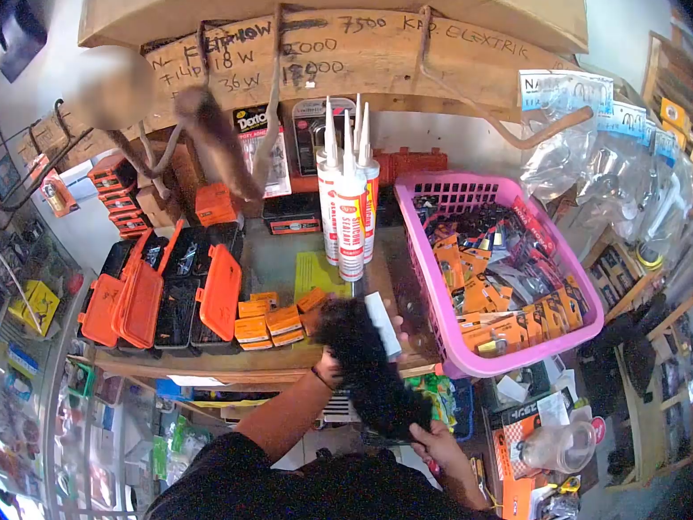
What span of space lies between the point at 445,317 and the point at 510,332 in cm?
12.2

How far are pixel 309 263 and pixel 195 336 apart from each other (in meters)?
0.40

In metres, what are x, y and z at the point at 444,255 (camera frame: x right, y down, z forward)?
(0.164, -0.008, 0.435)

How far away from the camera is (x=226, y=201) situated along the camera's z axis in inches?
21.59

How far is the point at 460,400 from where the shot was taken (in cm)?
74.2

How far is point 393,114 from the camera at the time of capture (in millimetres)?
540

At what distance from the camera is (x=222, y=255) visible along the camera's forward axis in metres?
0.41

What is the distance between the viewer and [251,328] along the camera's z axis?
39.8 cm

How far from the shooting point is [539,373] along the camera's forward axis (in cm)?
70.9

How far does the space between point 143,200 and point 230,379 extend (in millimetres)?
426

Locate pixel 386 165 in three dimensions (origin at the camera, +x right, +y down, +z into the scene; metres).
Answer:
(0.097, -0.226, 0.619)

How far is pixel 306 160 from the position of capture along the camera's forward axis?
56.7 centimetres

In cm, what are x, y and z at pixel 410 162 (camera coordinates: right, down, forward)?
(15.3, -23.4, 61.5)

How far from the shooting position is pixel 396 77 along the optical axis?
195 millimetres

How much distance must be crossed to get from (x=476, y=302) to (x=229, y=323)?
0.38 m

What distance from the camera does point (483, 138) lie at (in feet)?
1.86

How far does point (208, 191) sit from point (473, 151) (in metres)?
0.64
